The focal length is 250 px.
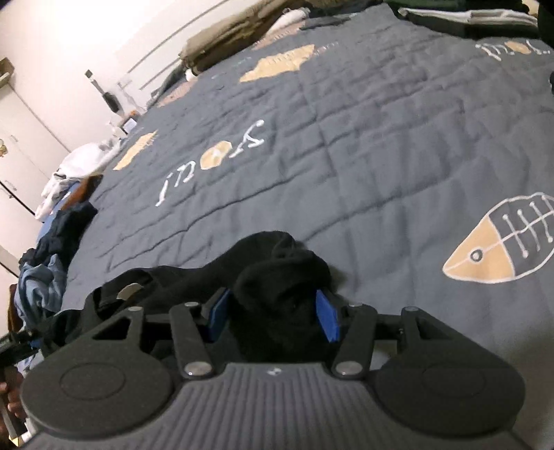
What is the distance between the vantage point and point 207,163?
0.365 metres

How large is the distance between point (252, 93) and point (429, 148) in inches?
16.11

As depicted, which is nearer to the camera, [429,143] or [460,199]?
[460,199]

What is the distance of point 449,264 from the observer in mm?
132

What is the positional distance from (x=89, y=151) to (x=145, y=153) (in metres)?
0.645

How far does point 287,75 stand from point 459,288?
0.507 meters

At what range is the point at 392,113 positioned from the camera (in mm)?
233

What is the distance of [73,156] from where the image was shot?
37.40 inches

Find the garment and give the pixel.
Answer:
[180,280]

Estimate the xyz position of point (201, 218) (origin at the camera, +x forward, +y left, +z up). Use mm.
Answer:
(294, 85, 15)

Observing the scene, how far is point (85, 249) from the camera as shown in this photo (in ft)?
1.524

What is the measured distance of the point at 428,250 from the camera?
146mm

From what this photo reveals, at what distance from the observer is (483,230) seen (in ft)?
0.418

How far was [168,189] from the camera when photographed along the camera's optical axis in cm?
38.9

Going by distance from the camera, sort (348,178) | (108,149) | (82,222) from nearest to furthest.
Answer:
(348,178), (82,222), (108,149)

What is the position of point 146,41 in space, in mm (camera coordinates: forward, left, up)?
(1174, 828, 1239)

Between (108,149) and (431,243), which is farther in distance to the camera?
(108,149)

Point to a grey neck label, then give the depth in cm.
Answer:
[129,290], 24.2 cm

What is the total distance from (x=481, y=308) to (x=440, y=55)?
1.206 ft
